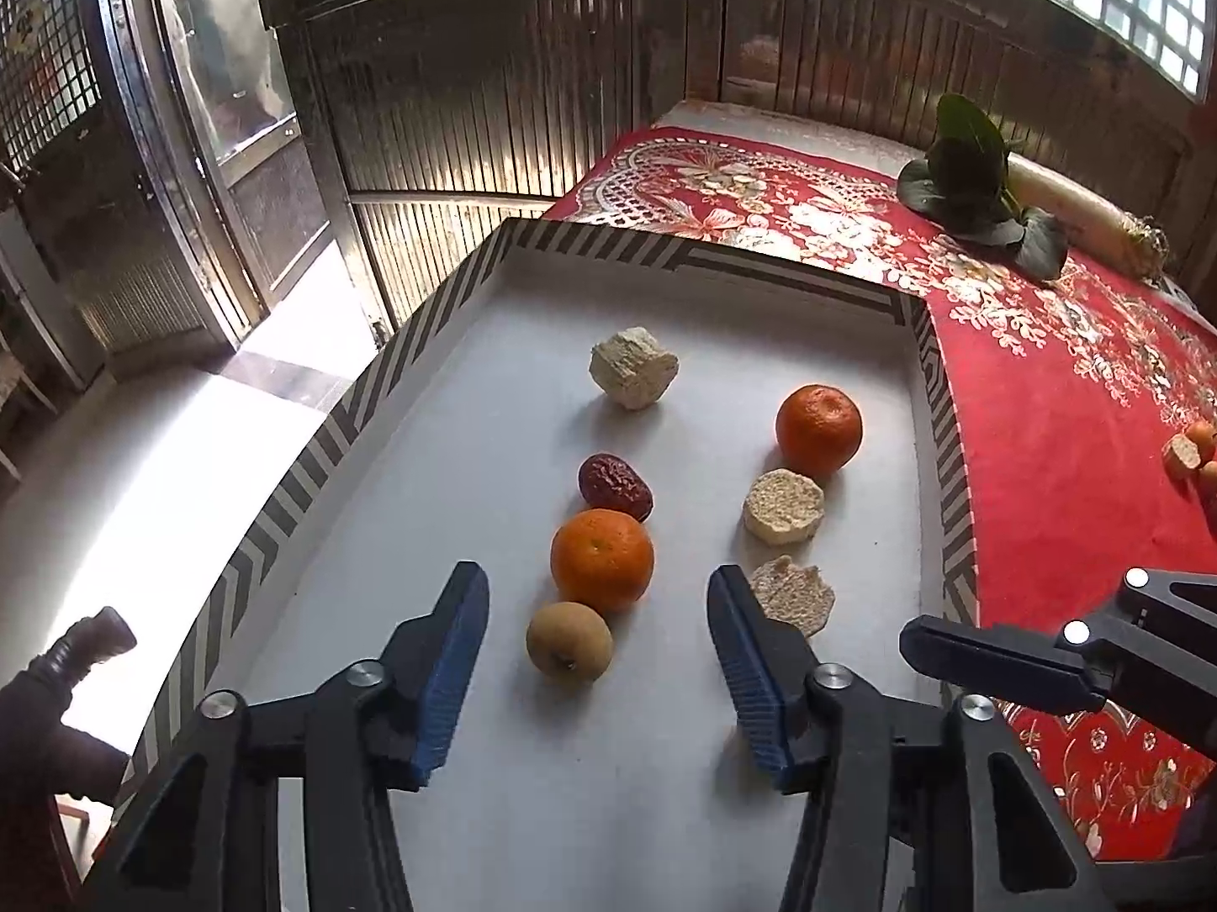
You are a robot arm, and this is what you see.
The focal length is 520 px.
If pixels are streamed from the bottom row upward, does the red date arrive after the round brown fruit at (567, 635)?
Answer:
yes
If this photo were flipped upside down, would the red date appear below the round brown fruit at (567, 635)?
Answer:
yes
